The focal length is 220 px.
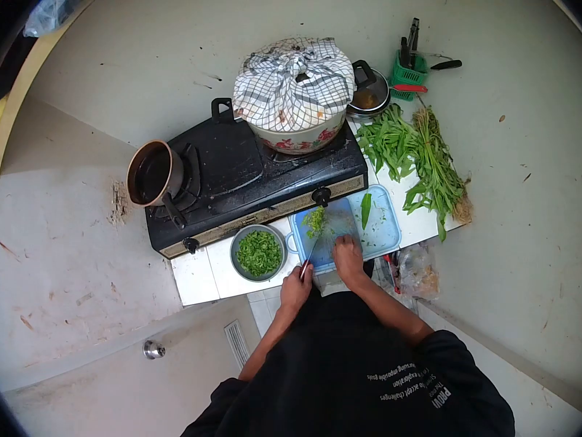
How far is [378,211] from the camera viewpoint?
25.42 inches

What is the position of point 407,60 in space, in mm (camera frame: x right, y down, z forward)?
(359, -505, 503)

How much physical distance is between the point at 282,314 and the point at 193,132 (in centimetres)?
60.9

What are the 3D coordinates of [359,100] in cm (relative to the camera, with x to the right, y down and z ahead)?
(22.9, -40.4, 66.5)

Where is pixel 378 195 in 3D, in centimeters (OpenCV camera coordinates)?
(26.7, -7.2, 64.9)

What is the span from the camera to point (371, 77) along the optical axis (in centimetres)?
39.5

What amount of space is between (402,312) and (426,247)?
761 mm

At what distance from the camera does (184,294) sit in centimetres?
73.4

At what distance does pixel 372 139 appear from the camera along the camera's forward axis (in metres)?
0.647

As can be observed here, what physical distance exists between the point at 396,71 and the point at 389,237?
0.556 m

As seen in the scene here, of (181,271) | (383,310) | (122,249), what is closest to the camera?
(383,310)

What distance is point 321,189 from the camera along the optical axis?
1.952 feet

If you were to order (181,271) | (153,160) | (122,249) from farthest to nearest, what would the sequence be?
(181,271) > (153,160) > (122,249)

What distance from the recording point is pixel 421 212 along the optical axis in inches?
24.48

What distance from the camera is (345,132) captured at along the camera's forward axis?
570 mm

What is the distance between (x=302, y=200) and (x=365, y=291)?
0.290 meters

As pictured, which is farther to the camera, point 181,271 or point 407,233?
point 181,271

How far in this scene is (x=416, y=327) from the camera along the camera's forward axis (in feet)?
1.152

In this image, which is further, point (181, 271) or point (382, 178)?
point (181, 271)

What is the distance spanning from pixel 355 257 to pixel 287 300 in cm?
19.7

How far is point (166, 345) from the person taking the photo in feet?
2.087

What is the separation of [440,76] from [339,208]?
21.88 inches

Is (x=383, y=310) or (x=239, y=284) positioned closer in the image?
(x=383, y=310)
